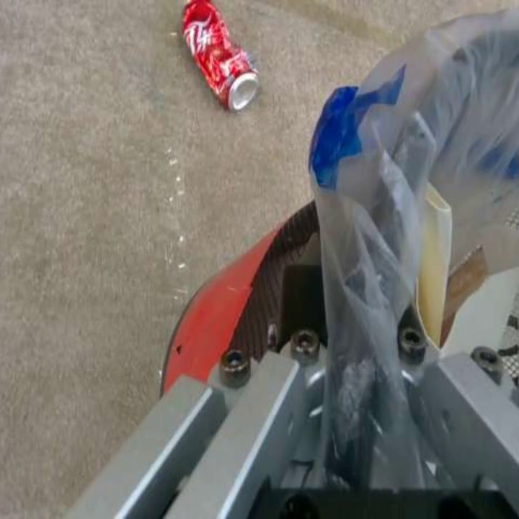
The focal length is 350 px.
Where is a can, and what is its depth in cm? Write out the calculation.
Pixel: (218, 53)
Edge pixels: (197, 66), (233, 42)
Span in the image = sqrt((233 - 197)^2 + (66 - 42)^2) = 43 px
True span: about 6.1 cm
Distance = focal length * true span / span in the image = 350 * 6.1 / 43 = 49.7 cm
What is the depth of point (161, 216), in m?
0.454
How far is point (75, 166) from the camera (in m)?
0.427
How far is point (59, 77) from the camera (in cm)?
45.0
